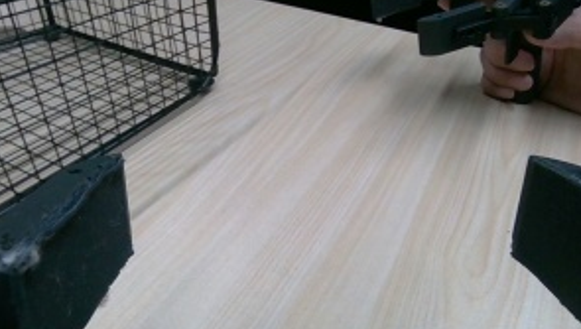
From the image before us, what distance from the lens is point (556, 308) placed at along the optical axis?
0.621 feet

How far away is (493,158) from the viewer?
27.7 centimetres

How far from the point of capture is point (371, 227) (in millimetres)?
223

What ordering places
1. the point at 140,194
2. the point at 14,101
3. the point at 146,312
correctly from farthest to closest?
1. the point at 14,101
2. the point at 140,194
3. the point at 146,312

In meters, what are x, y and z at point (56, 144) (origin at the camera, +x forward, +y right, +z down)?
(0.262, -0.146, -0.012)

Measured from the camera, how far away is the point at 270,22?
465mm

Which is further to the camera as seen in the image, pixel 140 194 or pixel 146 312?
pixel 140 194

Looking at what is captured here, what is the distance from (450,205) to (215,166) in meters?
0.14

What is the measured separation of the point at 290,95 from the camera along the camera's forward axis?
1.092 ft

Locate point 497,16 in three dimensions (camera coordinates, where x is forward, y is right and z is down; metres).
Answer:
(0.241, 0.118, -0.084)

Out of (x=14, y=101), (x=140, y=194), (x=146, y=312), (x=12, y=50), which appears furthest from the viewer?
(x=12, y=50)

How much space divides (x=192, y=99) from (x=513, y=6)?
220mm

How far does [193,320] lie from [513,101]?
0.29m

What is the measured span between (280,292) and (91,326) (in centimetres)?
7.8

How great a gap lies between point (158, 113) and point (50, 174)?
7.6 cm

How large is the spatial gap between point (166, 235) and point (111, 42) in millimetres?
248

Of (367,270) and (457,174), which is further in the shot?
(457,174)

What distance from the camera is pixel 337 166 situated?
26.3 cm

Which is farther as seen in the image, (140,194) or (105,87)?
(105,87)

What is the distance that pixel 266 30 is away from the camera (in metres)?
0.44

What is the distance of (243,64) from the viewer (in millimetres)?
375

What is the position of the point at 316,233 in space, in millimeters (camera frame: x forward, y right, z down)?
(218, 13, 35)

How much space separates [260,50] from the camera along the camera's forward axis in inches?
15.78
